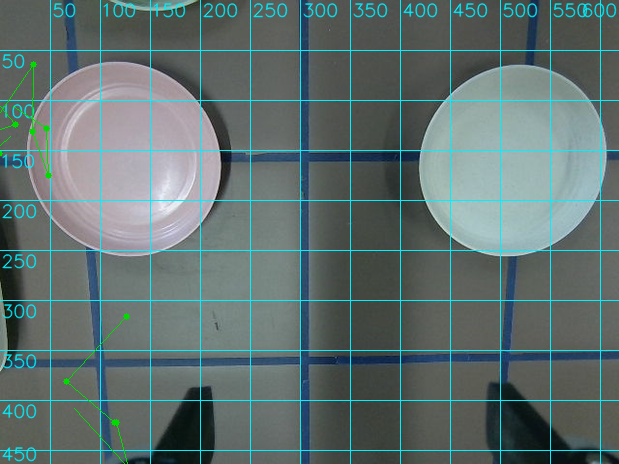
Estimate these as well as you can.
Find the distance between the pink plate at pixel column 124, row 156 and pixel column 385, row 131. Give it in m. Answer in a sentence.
Taking depth into account, the pink plate at pixel column 124, row 156 and pixel column 385, row 131 are 0.287 m apart.

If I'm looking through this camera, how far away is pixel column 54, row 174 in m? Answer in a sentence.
The distance between the lens and pixel column 54, row 174 is 0.481 m.

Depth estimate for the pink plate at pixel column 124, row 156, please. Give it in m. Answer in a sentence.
The camera sees the pink plate at pixel column 124, row 156 at a depth of 0.488 m.

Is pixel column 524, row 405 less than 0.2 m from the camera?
Yep.

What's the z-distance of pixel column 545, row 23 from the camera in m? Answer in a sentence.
The z-distance from the camera to pixel column 545, row 23 is 0.475 m.

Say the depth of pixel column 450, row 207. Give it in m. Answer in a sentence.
Pixel column 450, row 207 appears at a camera distance of 0.499 m.

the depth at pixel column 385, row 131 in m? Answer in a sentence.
Looking through the camera, pixel column 385, row 131 is about 0.492 m away.

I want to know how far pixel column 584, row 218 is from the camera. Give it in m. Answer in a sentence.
The z-distance from the camera to pixel column 584, row 218 is 0.514 m.

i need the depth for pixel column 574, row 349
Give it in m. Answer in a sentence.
The distance from the camera to pixel column 574, row 349 is 0.542 m.

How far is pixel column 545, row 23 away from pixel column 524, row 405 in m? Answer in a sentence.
A straight line from pixel column 545, row 23 to pixel column 524, row 405 would be 0.479 m long.

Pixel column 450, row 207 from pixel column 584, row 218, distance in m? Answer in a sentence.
The segment joining pixel column 450, row 207 and pixel column 584, row 218 has a length of 0.160 m.

